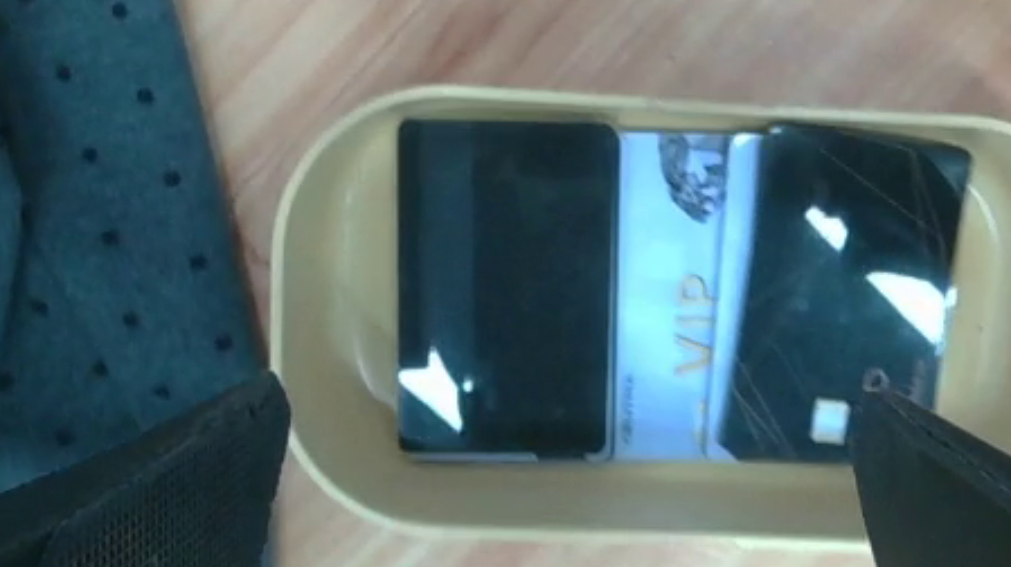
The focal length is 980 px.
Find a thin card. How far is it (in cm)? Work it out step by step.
Pixel: (672, 165)
Endpoints: (661, 459), (676, 133)
Size in the image = √((676 − 661)² + (459 − 133)²) = 326 px
Real size ≈ 8.5 cm
Depth = focal length × real size / size in the image = 980 × 8.5 / 326 = 25.6 cm
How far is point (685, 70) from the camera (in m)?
0.252
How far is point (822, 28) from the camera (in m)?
0.252
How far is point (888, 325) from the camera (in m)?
0.252
